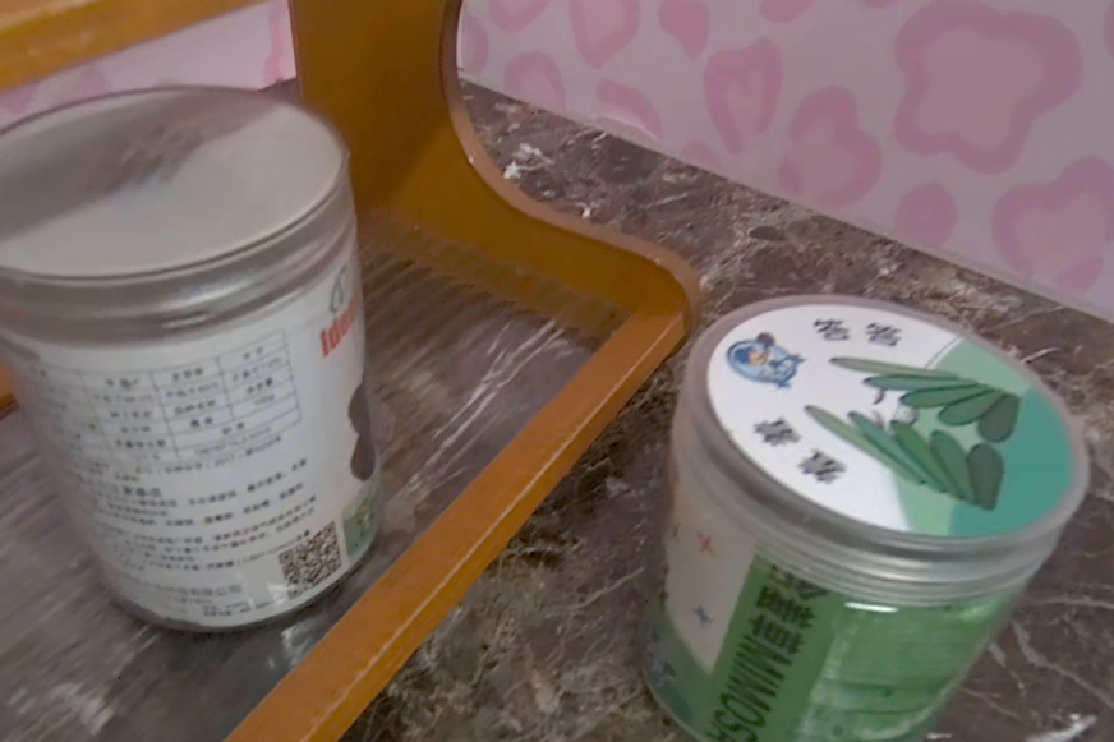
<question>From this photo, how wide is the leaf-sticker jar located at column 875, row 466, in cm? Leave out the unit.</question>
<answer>7.6</answer>
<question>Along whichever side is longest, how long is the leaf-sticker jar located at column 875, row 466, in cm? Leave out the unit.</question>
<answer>11.2</answer>
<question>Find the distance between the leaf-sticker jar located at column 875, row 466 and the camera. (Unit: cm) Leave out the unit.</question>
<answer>16.9</answer>
